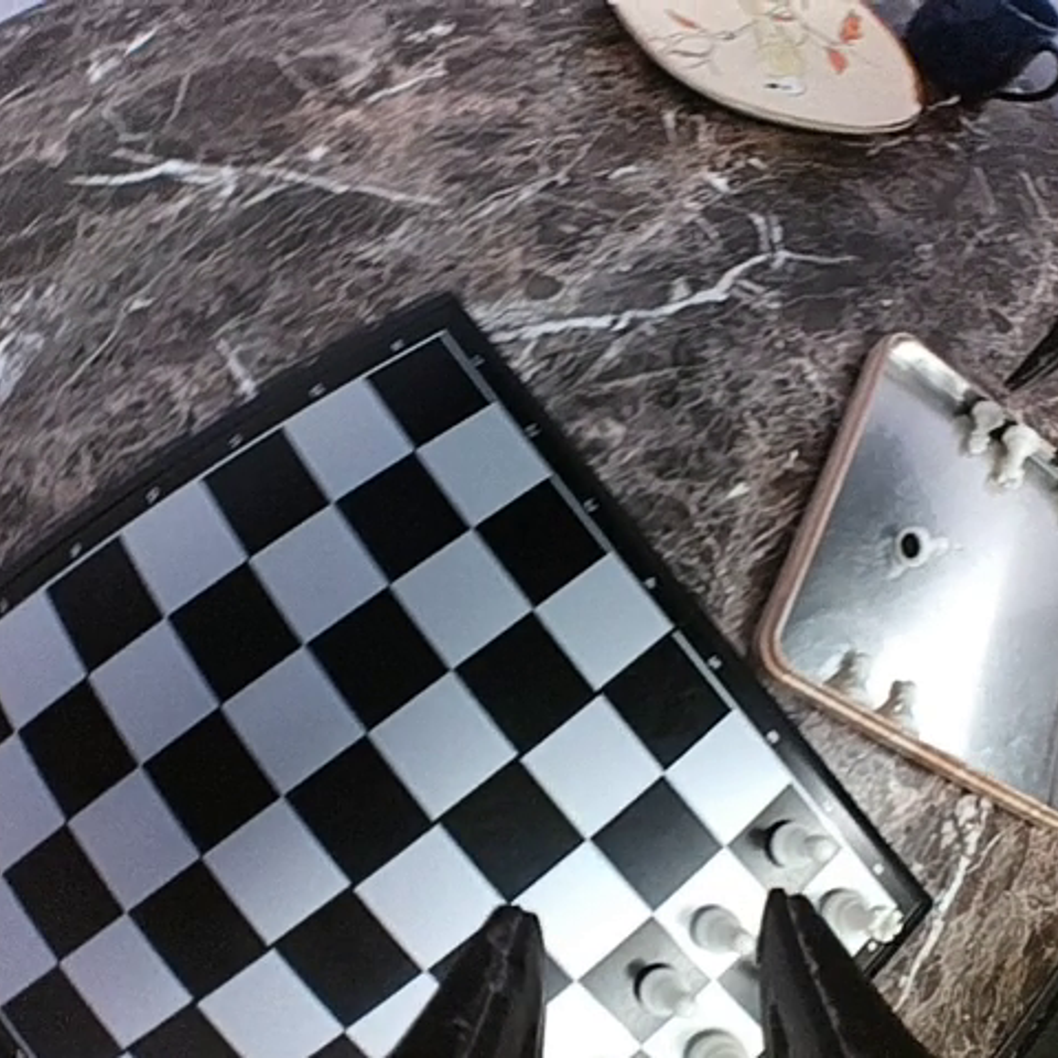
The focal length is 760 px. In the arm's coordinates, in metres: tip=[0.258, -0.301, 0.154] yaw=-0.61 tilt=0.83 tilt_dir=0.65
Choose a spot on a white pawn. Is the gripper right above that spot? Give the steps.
White pawn: at (794, 847)
Going straight down, the gripper lands at: (514, 863)
Offset right in the image ≈ 0.087 m
Offset up in the image ≈ 0.002 m
Image right, in the arm's axes = (cos(yaw), sin(yaw)) = (cos(-0.61), sin(-0.61)) = (0.820, -0.573)
Image up, in the arm's axes = (-sin(yaw), cos(yaw)) = (0.573, 0.820)
Move = offset right × image right + offset up × image up = 0.087 × (0.820, -0.573) + 0.002 × (0.573, 0.820) = (0.072, -0.048) m
Goal = tip + move = (0.258, -0.301) + (0.072, -0.048) = (0.330, -0.349) m
Length of the move = √(0.072² + (-0.048)²) = 0.087 m
Lined up (within 0.02 m)? 0.087 ≥ 0.02, so no
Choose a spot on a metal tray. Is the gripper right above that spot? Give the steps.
Metal tray: at (966, 660)
Going straight down, the gripper lands at: (514, 863)
Offset right in the image ≈ 0.184 m
Offset up in the image ≈ 0.069 m
Image right, in the arm's axes = (cos(yaw), sin(yaw)) = (cos(-0.61), sin(-0.61)) = (0.820, -0.573)
Image up, in the arm's axes = (-sin(yaw), cos(yaw)) = (0.573, 0.820)
Move = offset right × image right + offset up × image up = 0.184 × (0.820, -0.573) + 0.069 × (0.573, 0.820) = (0.190, -0.049) m
Goal = tip + move = (0.258, -0.301) + (0.190, -0.049) = (0.448, -0.350) m
Length of the move = √(0.190² + (-0.049)²) = 0.196 m
Lined up (within 0.02 m)? 0.196 ≥ 0.02, so no
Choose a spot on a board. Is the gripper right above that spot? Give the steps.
Board: at (353, 684)
Going straight down, the gripper lands at: (514, 863)
Offset right in the image ≈ -0.049 m
Offset up in the image ≈ 0.050 m
Image right, in the arm's axes = (cos(yaw), sin(yaw)) = (cos(-0.61), sin(-0.61)) = (0.820, -0.573)
Image up, in the arm's axes = (-sin(yaw), cos(yaw)) = (0.573, 0.820)
Move = offset right × image right + offset up × image up = -0.049 × (0.820, -0.573) + 0.050 × (0.573, 0.820) = (-0.012, 0.069) m
Goal = tip + move = (0.258, -0.301) + (-0.012, 0.069) = (0.246, -0.232) m
Length of the move = √((-0.012)² + 0.069²) = 0.070 m
Lined up (within 0.02 m)? 0.070 ≥ 0.02, so no
